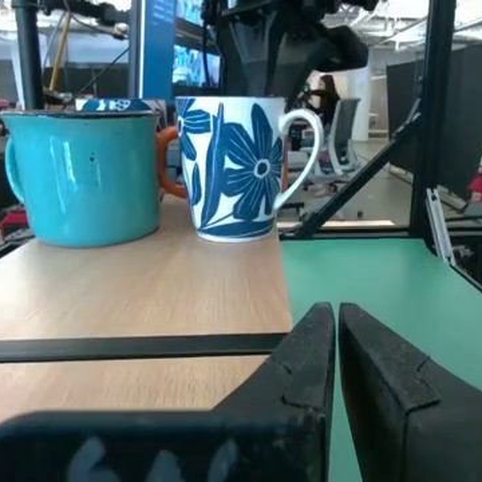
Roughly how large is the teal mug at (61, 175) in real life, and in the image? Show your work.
Physical span ≈ 10.8 cm
Opposite edges: (8, 181), (154, 167)
Span in the image = √((154 − 8)² + (181 − 167)²) = 147 px
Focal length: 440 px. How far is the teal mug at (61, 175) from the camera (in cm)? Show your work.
Depth = focal length × physical span ÷ span in the image = 440 × 10.8 ÷ 147 = 32.3 cm
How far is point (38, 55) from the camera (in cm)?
112.2
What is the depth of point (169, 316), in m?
0.218
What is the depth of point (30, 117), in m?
0.282
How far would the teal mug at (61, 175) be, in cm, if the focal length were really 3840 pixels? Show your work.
Depth = focal length × physical span ÷ span in the image = 3840 × 10.8 ÷ 147 = 282.1 cm
